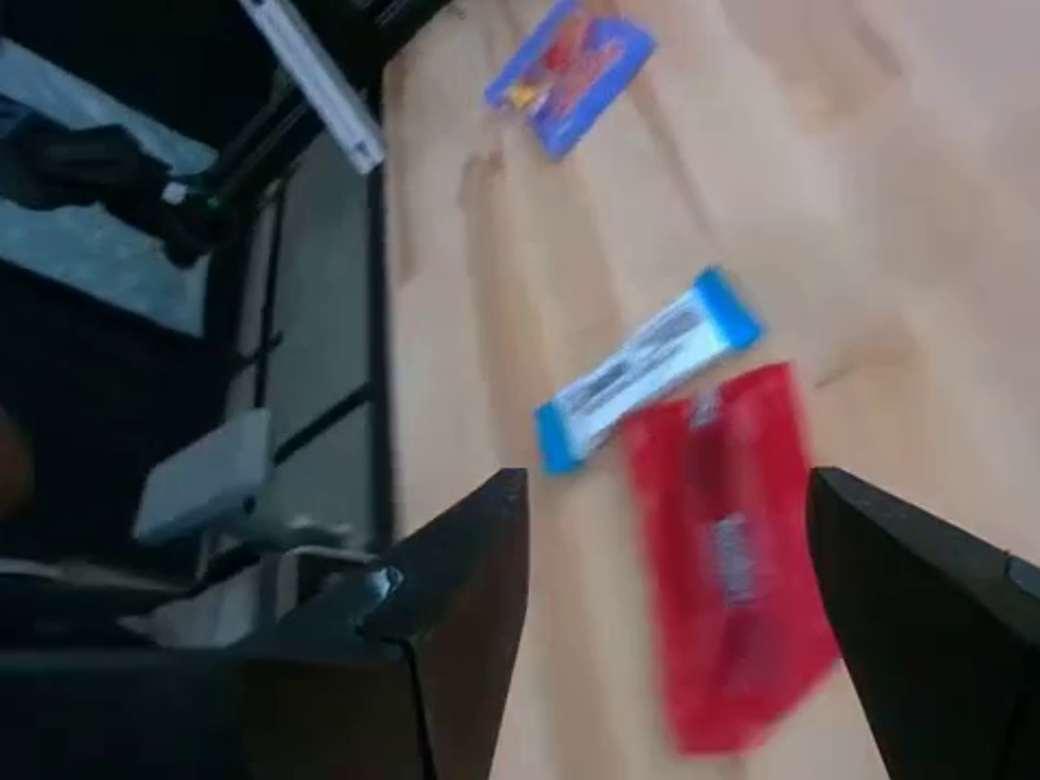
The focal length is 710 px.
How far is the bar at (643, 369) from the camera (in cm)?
27.1
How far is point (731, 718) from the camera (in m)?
0.195
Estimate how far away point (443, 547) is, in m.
0.078
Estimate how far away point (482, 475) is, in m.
0.300
